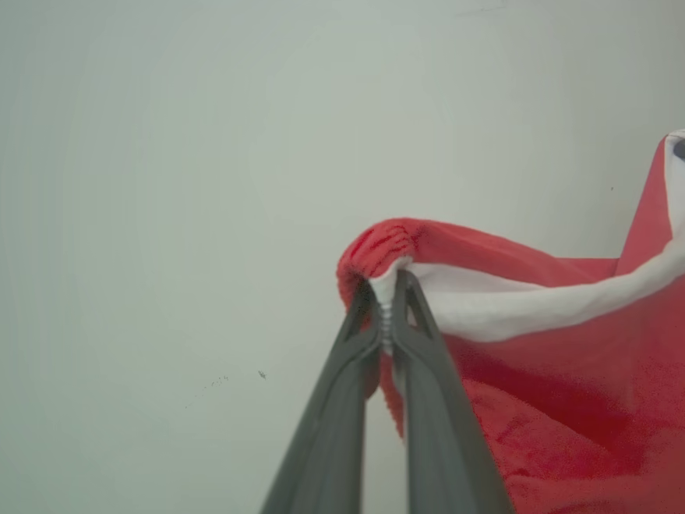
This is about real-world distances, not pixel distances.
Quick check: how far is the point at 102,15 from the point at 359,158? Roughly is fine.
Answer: 26 cm
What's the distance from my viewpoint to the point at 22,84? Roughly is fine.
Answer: 33 cm
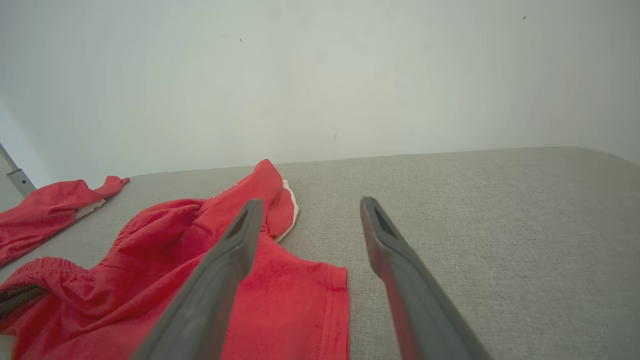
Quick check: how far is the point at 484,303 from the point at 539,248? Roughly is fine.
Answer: 9 cm
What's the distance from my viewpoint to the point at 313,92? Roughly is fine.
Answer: 59 cm
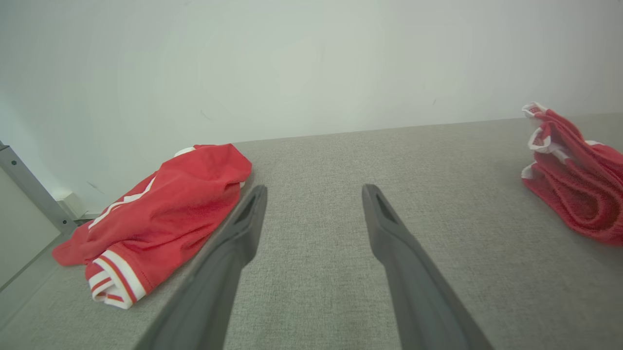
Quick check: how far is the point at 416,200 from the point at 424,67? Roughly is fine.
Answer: 44 cm
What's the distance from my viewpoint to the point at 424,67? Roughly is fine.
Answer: 55 cm
